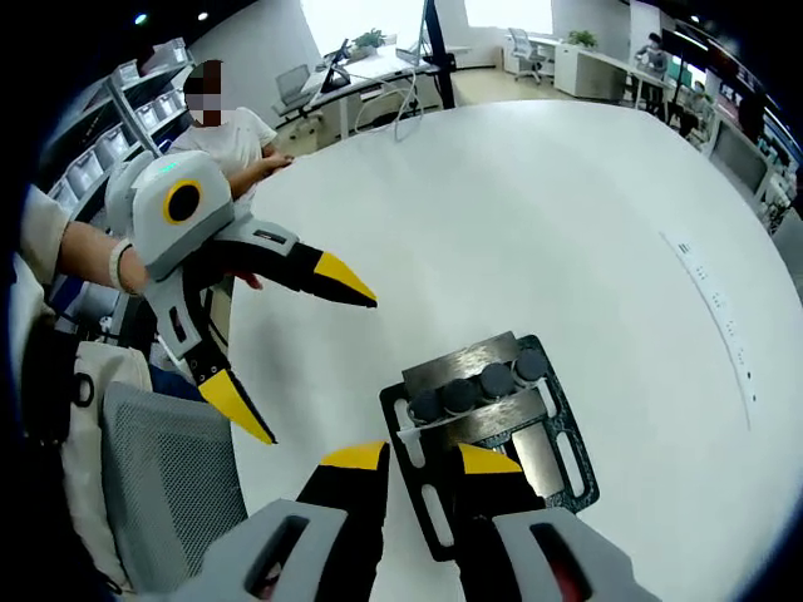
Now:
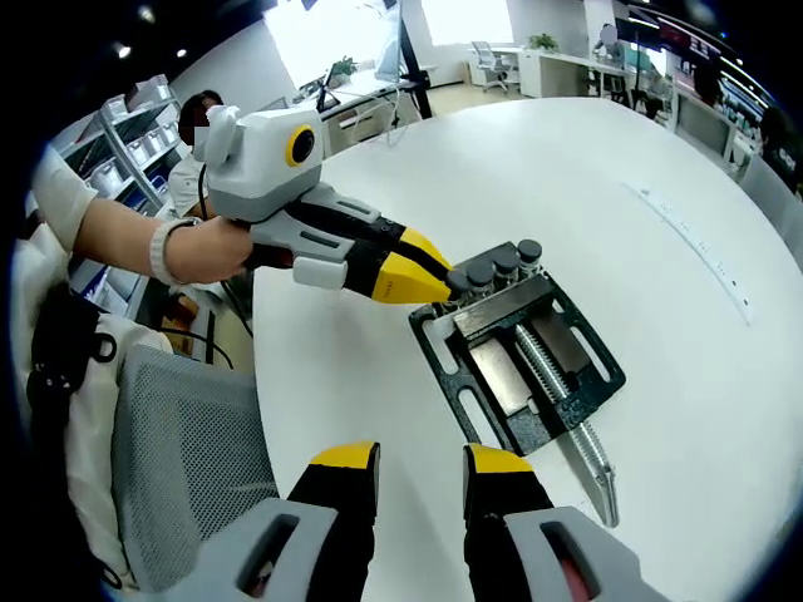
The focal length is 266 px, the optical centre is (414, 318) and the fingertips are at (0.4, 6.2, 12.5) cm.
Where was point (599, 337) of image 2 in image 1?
[583, 446]
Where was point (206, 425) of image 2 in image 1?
[185, 459]
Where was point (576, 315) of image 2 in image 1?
[567, 417]
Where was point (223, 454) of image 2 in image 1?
[202, 487]
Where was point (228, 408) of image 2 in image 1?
[205, 441]
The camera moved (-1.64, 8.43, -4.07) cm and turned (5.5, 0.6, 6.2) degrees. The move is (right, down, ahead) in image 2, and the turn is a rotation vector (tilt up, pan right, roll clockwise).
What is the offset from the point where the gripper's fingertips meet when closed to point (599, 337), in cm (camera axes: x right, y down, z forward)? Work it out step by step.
Same point in image 1: (583, 446)
Lens distortion: too large to triangulate
Depth by eye ≈ 18.8 cm
Right of the camera ≈ 15.7 cm
Down from the camera ≈ 1.7 cm
From the fingertips = (right, down, depth) - fingertips = (15.7, 1.7, 18.8) - (0.4, 6.2, 12.5) = (15.3, -4.5, 6.3) cm
If I closed now, would that point be between the fingertips? no
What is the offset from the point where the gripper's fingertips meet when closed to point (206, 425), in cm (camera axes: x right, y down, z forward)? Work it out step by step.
Same point in image 1: (185, 459)
Lens distortion: too large to triangulate
Depth by eye ≈ 19.6 cm
Right of the camera ≈ -21.6 cm
Down from the camera ≈ 11.1 cm
From the fingertips = (right, down, depth) - fingertips = (-21.6, 11.1, 19.6) - (0.4, 6.2, 12.5) = (-22.0, 4.9, 7.1) cm
If I closed now, would that point be between the fingertips? no
